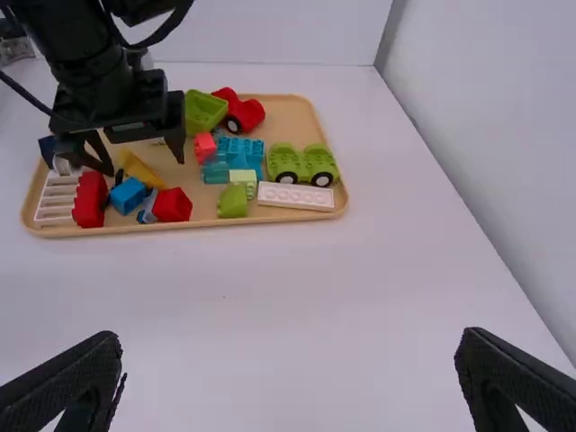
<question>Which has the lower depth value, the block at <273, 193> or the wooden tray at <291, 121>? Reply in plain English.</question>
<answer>Should be the block.</answer>
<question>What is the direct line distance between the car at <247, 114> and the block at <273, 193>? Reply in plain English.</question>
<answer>My estimate is 14.6 cm.</answer>
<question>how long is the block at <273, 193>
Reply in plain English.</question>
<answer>I make the block at <273, 193> about 9.5 cm.</answer>
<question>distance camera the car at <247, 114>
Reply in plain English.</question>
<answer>51.4 cm from the camera.</answer>
